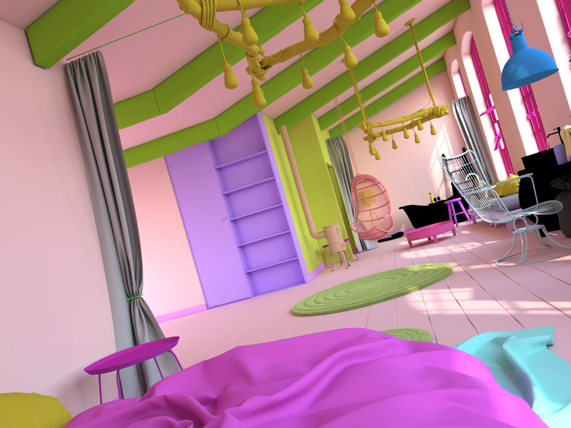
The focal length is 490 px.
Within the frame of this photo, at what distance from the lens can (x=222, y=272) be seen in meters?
8.57

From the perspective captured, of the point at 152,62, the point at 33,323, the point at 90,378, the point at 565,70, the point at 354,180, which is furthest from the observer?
the point at 354,180

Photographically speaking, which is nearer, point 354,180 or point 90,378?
point 90,378

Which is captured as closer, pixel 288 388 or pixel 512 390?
pixel 288 388

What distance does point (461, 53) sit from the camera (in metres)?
10.6

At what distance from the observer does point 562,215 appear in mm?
5338

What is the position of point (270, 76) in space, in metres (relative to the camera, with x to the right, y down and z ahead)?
(-0.22, -2.13, 7.37)

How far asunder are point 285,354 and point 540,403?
0.98 metres

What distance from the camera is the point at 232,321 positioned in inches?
252

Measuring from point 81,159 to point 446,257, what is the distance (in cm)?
472

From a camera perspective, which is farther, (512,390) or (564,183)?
(564,183)

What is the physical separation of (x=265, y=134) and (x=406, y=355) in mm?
6969

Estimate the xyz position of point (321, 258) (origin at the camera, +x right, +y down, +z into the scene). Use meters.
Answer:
(0.75, 0.80, 10.29)

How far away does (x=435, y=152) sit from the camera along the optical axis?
511 inches

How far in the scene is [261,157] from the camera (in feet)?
28.2

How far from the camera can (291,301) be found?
672 centimetres

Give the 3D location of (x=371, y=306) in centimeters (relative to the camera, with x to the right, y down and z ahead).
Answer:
(83, 84, 474)

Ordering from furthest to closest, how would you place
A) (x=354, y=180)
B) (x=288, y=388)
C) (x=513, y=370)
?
1. (x=354, y=180)
2. (x=513, y=370)
3. (x=288, y=388)

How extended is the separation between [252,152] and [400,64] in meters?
4.49

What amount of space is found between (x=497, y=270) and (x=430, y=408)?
3.74m

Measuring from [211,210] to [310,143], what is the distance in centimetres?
295

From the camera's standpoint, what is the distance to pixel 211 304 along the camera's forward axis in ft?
28.3

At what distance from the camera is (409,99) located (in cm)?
1307
